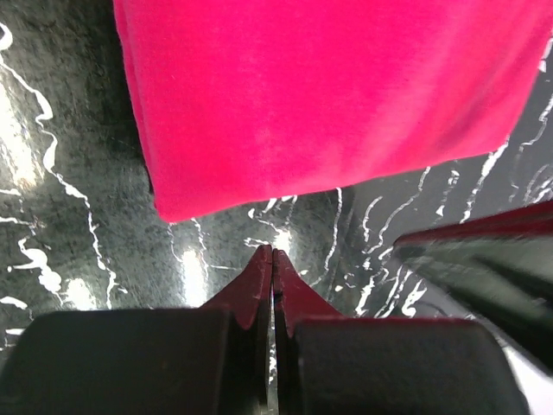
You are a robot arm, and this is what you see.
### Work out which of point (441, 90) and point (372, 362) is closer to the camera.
point (372, 362)

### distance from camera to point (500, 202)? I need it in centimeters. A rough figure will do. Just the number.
30

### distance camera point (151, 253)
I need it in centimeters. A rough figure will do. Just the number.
18

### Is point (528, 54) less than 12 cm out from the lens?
nope

